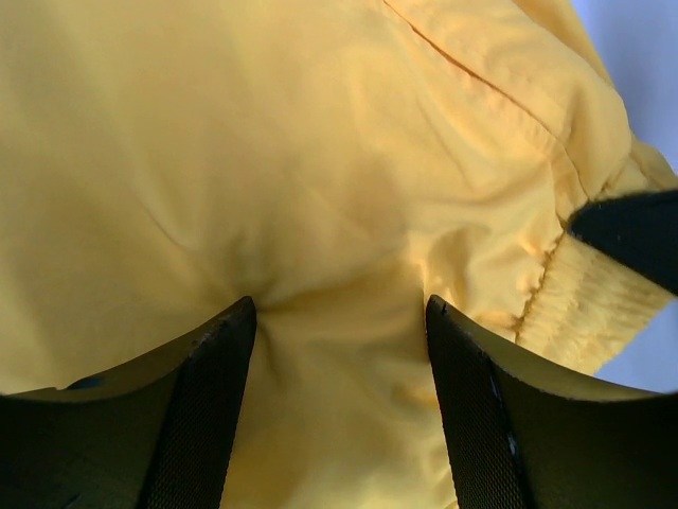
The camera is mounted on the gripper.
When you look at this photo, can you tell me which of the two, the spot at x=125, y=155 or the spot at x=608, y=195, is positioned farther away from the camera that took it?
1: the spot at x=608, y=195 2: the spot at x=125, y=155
1
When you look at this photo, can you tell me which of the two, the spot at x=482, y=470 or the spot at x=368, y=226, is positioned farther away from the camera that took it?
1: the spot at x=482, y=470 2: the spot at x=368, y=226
2
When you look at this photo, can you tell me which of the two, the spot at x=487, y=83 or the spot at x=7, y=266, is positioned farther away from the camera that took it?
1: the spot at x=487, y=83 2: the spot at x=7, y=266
1
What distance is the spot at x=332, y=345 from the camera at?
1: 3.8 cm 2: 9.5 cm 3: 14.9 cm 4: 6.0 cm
3
